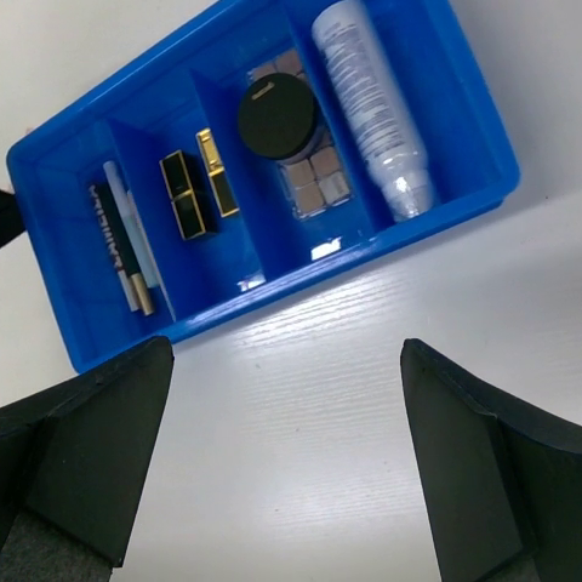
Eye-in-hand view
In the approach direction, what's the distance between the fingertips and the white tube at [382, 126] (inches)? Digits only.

8.3

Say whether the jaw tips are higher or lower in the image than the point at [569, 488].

higher

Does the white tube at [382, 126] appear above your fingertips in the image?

yes

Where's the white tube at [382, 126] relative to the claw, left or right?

right

